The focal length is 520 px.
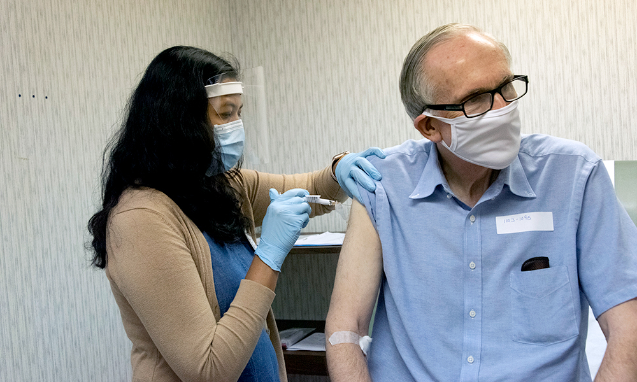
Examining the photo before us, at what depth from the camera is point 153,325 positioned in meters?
1.14

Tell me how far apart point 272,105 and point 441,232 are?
7.52 ft

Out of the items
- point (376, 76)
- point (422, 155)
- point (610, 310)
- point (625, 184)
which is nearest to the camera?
point (610, 310)

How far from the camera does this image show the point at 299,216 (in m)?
1.40

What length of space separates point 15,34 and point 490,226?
1.74 m

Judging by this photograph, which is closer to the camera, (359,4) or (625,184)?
(625,184)

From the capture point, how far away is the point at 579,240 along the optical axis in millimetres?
1146

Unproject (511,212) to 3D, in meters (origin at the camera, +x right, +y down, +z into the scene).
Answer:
(0.44, 0.05, 1.19)

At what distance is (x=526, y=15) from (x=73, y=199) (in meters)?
2.41

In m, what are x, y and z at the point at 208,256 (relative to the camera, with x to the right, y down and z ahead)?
(-0.27, 0.16, 1.29)

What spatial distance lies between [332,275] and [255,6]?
175 centimetres

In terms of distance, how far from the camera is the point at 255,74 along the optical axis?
1454 millimetres

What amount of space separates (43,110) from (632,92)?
2734mm

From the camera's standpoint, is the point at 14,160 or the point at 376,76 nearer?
the point at 14,160

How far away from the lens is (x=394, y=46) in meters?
3.04

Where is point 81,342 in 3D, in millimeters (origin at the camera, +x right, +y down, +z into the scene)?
(-946, 605, 2098)

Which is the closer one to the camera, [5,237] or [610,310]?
[610,310]

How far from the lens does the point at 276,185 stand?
180 centimetres

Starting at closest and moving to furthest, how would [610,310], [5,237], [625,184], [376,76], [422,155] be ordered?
1. [610,310]
2. [422,155]
3. [5,237]
4. [625,184]
5. [376,76]

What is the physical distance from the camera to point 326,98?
321 cm

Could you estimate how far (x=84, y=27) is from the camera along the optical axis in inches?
85.9

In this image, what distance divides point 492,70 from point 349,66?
2.04 metres

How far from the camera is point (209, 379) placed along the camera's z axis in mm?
1166
